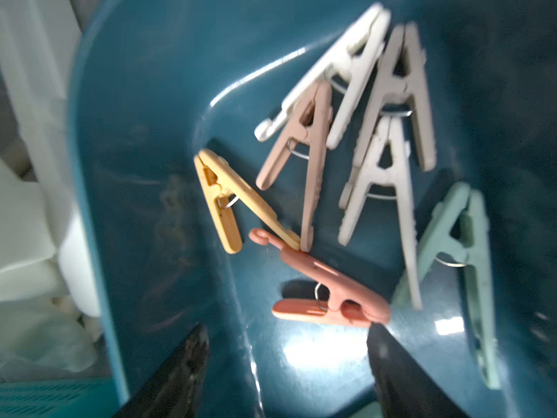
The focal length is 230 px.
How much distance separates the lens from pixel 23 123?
146mm

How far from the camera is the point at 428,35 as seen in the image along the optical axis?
9.8 centimetres

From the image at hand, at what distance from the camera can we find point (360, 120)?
11.5 cm

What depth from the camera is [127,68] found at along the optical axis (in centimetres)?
10.1

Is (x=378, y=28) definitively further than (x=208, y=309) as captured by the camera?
No

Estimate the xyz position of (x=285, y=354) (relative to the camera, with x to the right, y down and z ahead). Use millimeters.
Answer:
(4, 79, 139)

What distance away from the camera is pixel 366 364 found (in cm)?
12.2

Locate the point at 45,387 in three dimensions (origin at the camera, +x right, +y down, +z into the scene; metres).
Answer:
(-0.200, 0.142, 0.208)

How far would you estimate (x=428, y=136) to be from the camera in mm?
97

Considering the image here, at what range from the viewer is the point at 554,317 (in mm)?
86

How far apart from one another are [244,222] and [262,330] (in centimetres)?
6.2

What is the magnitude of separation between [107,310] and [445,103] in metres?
0.165

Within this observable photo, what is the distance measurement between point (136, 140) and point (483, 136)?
156mm

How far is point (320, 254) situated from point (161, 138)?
0.351 ft

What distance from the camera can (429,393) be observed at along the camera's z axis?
63mm

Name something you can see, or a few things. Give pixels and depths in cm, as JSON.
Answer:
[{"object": "dark blue tray", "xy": [139, 144], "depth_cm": 12.1}, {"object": "loose clothespins", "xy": [379, 144], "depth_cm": 10.3}, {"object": "salmon clothespin", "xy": [331, 300], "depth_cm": 11.6}]

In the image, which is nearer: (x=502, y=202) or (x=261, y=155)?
(x=502, y=202)

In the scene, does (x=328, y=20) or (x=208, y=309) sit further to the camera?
(x=208, y=309)
